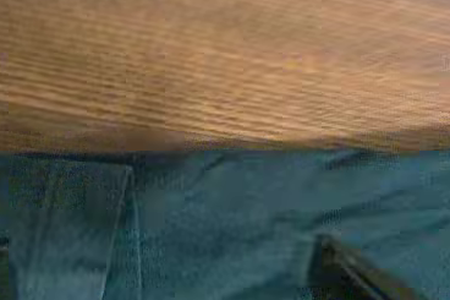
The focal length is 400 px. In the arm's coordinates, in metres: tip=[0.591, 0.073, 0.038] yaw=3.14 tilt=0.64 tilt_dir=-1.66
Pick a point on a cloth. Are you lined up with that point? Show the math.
Cloth: pixel (163, 238)
Spot straight below the gripper: (155, 238)
Error right in the picture: about 0.003 m
Error up in the picture: about 0.000 m
Picture right, in the arm's axes = (cos(yaw), sin(yaw)) = (cos(3.14), sin(3.14)) = (-1.000, 0.002)
Picture up, in the arm's axes = (-sin(yaw), cos(yaw)) = (-0.002, -1.000)
Move = error right * picture right + error up * picture up = 0.003 * (-1.000, 0.002) + 0.000 * (-0.002, -1.000) = (-0.003, 0.000) m
Goal = tip + move = (0.591, 0.073) + (-0.003, 0.000) = (0.588, 0.073) m
Distance to move = sqrt((-0.003)^2 + 0.000^2) = 0.003 m
Lined up (within 0.02 m)? 0.003 < 0.02, so yes
